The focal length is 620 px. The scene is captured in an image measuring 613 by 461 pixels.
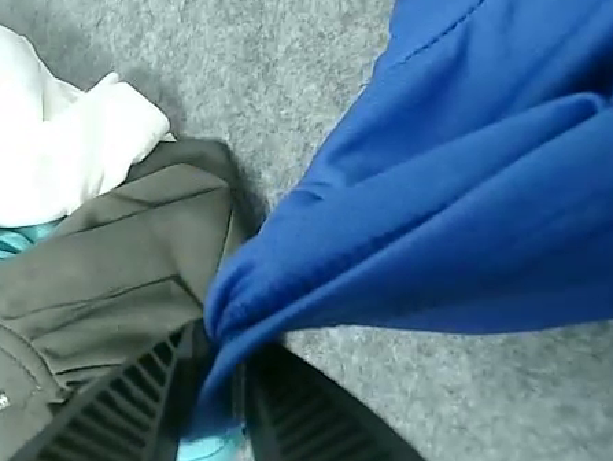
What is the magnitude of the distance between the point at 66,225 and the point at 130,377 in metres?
0.133

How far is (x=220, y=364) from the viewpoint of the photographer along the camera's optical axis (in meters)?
0.121

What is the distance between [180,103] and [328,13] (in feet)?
0.244

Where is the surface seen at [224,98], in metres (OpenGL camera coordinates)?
(-0.033, 0.053, -0.246)

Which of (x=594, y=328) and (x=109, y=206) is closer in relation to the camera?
(x=594, y=328)

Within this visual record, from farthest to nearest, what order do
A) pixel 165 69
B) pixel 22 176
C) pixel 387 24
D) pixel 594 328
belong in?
pixel 165 69
pixel 22 176
pixel 387 24
pixel 594 328

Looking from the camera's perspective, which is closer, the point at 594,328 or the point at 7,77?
the point at 594,328

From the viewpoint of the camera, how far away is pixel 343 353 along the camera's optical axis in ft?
0.695

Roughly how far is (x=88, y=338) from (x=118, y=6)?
0.524 feet

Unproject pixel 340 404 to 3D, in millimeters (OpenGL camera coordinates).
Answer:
(6, -29, -105)

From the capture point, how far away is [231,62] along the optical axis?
0.802 feet

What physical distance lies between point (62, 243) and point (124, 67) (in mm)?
98

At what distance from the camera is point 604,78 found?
158 millimetres

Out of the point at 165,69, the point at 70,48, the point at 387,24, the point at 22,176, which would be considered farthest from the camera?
the point at 70,48

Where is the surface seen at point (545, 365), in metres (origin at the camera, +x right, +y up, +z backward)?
(0.065, -0.037, -0.177)

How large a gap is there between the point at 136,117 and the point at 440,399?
155mm

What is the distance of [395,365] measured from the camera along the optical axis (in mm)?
201

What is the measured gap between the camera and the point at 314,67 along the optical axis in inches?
8.84

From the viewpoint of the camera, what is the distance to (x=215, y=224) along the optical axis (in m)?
0.218

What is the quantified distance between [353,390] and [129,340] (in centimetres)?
7.8

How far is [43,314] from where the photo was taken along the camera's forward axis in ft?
0.713

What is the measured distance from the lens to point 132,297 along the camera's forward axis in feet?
0.710
